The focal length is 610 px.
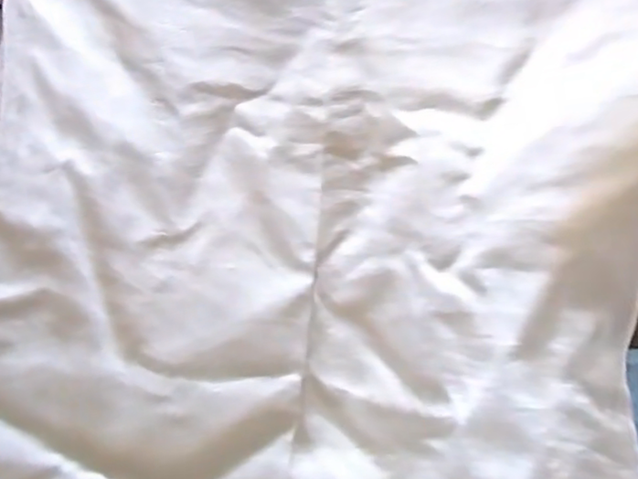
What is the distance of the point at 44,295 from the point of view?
366mm

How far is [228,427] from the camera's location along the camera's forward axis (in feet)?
1.22

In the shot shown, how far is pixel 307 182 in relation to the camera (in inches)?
16.36

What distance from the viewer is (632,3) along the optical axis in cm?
39.4

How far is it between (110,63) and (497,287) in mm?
294

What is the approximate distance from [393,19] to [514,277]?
188 mm

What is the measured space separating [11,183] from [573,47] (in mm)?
370

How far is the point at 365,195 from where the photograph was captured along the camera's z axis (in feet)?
1.31

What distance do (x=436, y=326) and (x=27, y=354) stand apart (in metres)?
0.26

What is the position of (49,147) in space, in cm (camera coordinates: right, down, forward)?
(-18.1, -6.1, 37.6)

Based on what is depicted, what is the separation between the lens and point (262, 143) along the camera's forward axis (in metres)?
0.41

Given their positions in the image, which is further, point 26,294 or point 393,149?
point 393,149

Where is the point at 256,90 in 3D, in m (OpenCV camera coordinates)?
(-0.045, -0.102, 0.407)

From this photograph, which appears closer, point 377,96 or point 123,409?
point 123,409

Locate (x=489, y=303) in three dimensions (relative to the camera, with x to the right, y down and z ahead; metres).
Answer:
(0.105, 0.039, 0.425)

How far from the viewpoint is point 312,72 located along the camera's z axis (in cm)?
42.4

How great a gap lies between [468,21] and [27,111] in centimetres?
29.8

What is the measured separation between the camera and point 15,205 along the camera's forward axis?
37.4cm

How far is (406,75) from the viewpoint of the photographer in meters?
0.42

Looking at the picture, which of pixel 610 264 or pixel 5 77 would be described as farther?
pixel 610 264

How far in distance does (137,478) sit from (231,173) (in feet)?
0.64
